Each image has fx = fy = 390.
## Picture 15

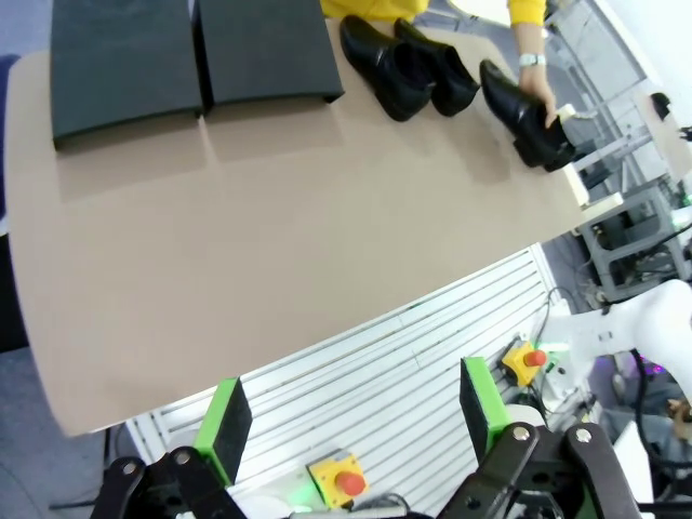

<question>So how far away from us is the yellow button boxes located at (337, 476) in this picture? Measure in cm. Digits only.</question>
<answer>56.1</answer>
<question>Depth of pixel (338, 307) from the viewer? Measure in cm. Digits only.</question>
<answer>56.1</answer>
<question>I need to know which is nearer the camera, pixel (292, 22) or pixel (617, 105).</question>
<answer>pixel (292, 22)</answer>
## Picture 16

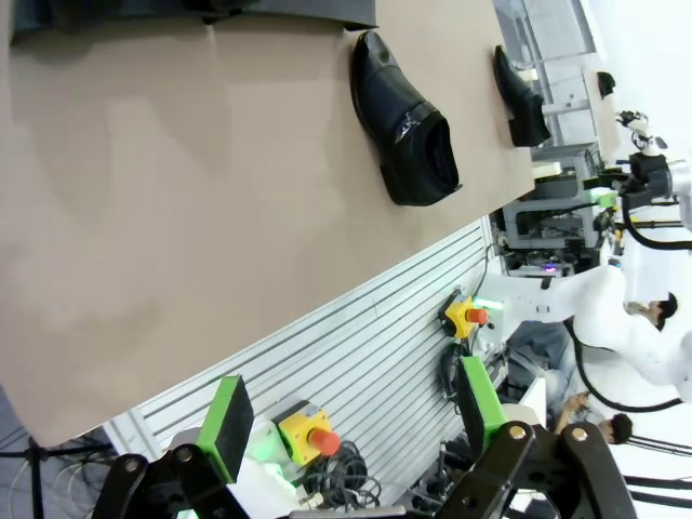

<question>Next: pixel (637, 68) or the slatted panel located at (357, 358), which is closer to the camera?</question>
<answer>slatted panel located at (357, 358)</answer>
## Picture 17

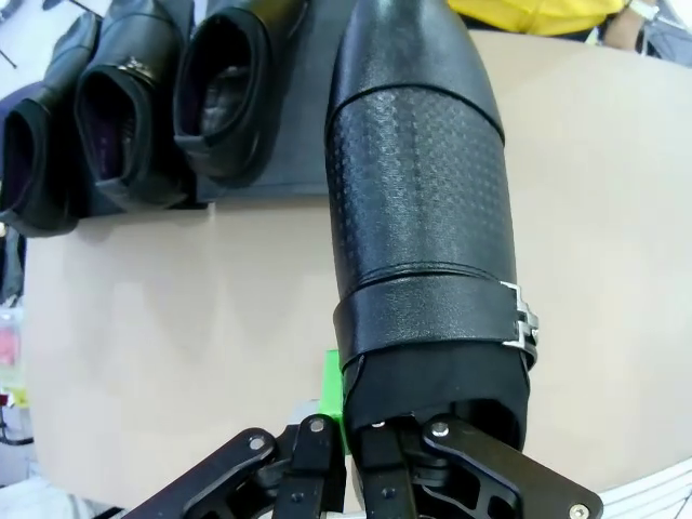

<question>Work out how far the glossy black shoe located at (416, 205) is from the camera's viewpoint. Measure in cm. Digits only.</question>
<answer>12.7</answer>
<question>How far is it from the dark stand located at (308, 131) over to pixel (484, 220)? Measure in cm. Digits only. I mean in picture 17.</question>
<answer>25.7</answer>
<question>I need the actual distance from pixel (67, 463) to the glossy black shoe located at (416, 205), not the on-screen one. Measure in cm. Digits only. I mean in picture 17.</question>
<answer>55.2</answer>
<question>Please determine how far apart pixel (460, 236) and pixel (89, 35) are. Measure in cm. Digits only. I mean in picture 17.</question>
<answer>45.4</answer>
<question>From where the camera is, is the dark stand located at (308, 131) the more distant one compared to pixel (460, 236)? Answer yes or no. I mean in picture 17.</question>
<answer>Yes.</answer>
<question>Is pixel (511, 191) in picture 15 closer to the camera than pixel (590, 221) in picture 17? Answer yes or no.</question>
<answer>No.</answer>
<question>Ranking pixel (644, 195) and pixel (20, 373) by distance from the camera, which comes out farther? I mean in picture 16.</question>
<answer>pixel (644, 195)</answer>
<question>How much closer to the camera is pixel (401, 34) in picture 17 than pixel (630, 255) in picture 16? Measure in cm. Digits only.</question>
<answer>242.9</answer>
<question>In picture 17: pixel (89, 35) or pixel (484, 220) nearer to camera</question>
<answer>pixel (484, 220)</answer>
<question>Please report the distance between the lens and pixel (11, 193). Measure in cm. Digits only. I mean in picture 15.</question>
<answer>38.8</answer>
